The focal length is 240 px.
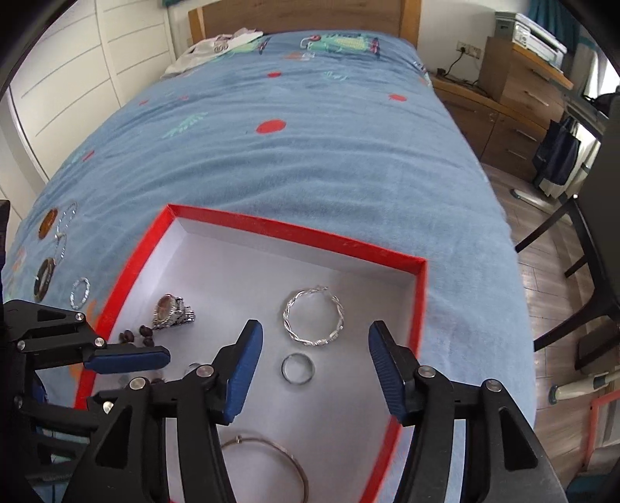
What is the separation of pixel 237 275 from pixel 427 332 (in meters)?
0.143

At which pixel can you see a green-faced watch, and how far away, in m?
(170, 307), 0.141 m

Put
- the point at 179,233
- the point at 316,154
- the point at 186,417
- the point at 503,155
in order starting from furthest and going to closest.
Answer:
the point at 503,155 > the point at 316,154 > the point at 179,233 > the point at 186,417

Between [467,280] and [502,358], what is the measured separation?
2.84 inches

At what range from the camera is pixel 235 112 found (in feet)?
1.172

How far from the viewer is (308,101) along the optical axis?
1.208ft

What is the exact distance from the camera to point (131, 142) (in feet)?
1.126

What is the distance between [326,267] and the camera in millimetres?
170

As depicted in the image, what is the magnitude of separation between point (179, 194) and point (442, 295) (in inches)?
11.03

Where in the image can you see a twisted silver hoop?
(313, 317)

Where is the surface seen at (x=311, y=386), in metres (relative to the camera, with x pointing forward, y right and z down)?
(0.132, -0.002, 0.075)

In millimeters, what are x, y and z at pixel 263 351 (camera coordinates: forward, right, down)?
(145, -34, 57)

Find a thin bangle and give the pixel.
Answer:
(271, 456)

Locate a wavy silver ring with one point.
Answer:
[80,293]

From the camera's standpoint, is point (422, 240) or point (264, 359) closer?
point (264, 359)

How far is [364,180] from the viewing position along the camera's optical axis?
0.732ft

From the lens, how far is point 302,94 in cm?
39.6

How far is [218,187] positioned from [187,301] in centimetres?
13.0

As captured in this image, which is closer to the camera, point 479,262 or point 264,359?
point 264,359

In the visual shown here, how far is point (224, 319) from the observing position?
15.8 centimetres

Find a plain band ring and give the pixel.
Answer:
[297,369]

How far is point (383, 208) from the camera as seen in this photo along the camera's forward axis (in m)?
0.203

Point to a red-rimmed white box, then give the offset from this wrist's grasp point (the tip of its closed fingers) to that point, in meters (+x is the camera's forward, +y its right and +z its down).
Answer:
(294,232), offset (0.021, -0.014, -0.057)
